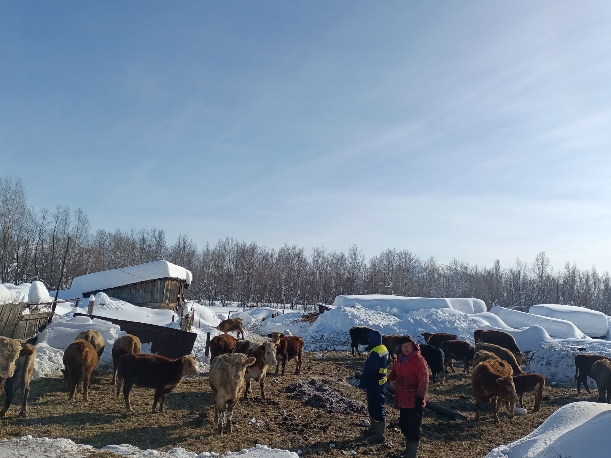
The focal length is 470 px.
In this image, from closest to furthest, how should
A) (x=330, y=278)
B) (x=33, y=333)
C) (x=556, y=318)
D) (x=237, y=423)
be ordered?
(x=237, y=423) < (x=33, y=333) < (x=556, y=318) < (x=330, y=278)

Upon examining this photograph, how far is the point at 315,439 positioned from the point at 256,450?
1.52m

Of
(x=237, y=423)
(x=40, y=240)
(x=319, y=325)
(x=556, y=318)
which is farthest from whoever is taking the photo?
(x=40, y=240)

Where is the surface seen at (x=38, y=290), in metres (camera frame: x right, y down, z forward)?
(-9.06, 2.11, 16.12)

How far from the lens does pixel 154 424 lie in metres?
8.35

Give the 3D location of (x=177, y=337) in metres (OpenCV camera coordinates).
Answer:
(-4.01, 3.43, 14.88)

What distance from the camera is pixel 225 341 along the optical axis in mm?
13250

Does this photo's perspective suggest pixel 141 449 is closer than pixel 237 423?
Yes

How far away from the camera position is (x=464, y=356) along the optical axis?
16650mm

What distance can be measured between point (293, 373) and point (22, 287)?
21.1 m

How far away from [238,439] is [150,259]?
72.1m

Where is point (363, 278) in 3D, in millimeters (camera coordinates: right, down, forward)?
(9856, 8384, 78896)

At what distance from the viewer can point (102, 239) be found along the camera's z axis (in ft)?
263

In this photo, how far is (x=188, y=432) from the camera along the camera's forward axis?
26.1ft

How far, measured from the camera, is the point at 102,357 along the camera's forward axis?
13288 millimetres

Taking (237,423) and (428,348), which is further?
(428,348)

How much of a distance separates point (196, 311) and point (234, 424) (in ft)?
80.6

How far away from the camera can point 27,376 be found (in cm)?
858

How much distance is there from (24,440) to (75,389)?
12.1 ft

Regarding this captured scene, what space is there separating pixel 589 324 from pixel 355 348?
70.2 feet

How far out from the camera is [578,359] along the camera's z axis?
1523cm

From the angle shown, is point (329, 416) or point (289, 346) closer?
point (329, 416)

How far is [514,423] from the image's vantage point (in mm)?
10267
